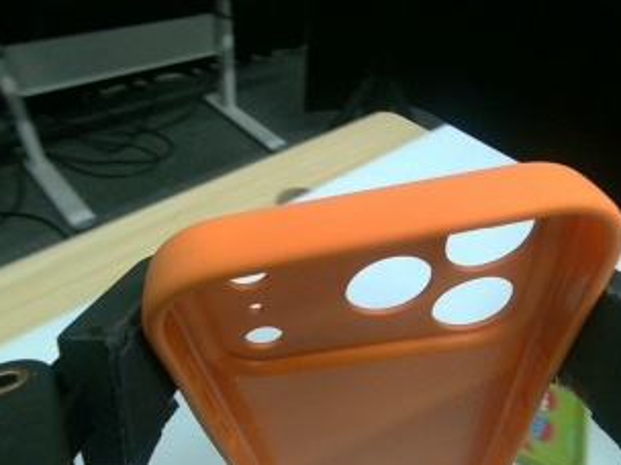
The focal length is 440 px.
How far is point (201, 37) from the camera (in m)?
1.620
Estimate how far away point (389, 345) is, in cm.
8.8
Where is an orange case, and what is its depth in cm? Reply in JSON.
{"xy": [387, 398], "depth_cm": 9.7}
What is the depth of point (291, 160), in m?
0.531
